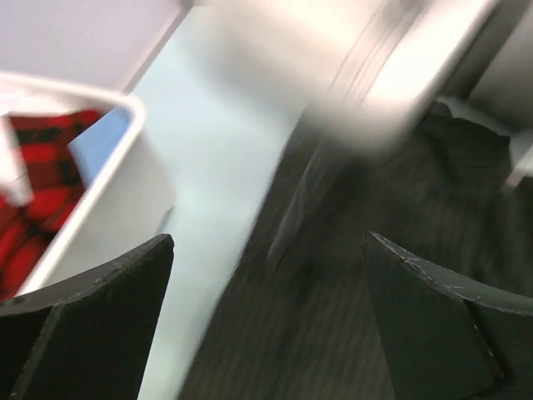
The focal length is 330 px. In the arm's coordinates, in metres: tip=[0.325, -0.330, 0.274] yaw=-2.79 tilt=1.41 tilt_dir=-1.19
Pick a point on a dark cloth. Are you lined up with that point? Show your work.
Dark cloth: pixel (291, 335)
Spot straight below the gripper: (302, 324)
Error right in the picture ≈ -0.013 m
Error up in the picture ≈ -0.011 m
Picture right, in the arm's axes = (cos(yaw), sin(yaw)) = (cos(-2.79), sin(-2.79)) = (-0.939, -0.344)
Picture up, in the arm's axes = (-sin(yaw), cos(yaw)) = (0.344, -0.939)
Move = error right × picture right + error up × picture up = -0.013 × (-0.939, -0.344) + (-0.011) × (0.344, -0.939) = (0.008, 0.015) m
Target = tip + move = (0.325, -0.330) + (0.008, 0.015) = (0.333, -0.315) m
Length of the move = √(0.008² + 0.015²) = 0.017 m
Lined up (within 0.02 m)? 0.017 < 0.02, so yes
